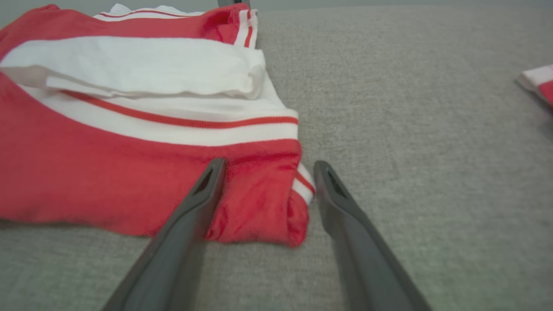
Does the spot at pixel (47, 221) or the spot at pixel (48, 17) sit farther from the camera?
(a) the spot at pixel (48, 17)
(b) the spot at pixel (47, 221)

(a)

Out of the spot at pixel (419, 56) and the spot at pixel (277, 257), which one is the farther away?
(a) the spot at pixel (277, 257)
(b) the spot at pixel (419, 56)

(b)

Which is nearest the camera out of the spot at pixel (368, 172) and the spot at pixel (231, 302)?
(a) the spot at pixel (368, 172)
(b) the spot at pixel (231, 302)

(b)

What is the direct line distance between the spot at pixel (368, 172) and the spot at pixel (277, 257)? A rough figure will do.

2 inches

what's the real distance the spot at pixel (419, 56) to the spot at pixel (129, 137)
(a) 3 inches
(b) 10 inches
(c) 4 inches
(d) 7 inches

(d)

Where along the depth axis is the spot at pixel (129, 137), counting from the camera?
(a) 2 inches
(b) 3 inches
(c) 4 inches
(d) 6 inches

(c)

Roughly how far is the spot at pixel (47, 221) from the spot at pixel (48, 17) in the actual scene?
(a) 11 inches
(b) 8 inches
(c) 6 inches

(b)

